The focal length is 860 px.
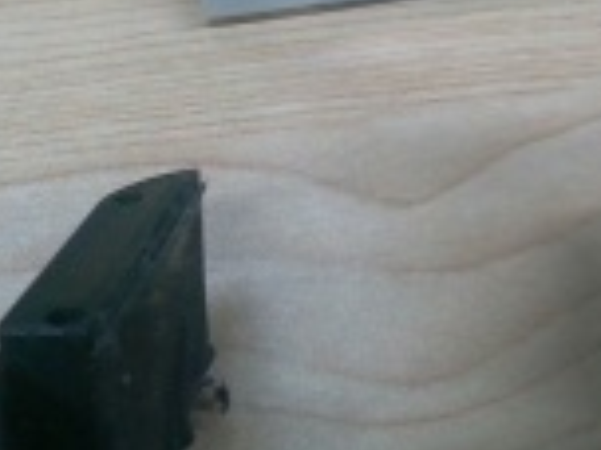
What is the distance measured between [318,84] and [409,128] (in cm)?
1.5

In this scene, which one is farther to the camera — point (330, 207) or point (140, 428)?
point (330, 207)

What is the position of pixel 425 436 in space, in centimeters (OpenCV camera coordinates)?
(1.5, 2.5, 10.2)

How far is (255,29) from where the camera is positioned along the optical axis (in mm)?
132

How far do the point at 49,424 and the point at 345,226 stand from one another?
0.186ft

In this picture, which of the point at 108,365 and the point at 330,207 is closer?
the point at 108,365

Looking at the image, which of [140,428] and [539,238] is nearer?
[140,428]

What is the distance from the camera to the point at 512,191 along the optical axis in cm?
11.6

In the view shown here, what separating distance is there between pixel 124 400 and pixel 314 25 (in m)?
0.078

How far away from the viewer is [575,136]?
0.120 meters

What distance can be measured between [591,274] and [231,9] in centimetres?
6.5

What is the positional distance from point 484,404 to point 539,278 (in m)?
0.019

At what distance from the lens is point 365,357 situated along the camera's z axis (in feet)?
0.351

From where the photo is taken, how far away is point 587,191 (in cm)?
11.6

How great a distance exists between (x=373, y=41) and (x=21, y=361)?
0.081 m

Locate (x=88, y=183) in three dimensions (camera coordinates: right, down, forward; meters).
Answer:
(-0.029, -0.006, 0.121)

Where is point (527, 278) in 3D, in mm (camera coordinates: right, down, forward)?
(30, 7, 110)

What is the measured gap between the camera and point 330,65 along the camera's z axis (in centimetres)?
12.8

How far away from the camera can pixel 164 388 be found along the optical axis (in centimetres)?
7.9

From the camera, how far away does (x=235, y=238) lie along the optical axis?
11.6 cm

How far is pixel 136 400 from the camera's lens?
2.84 inches
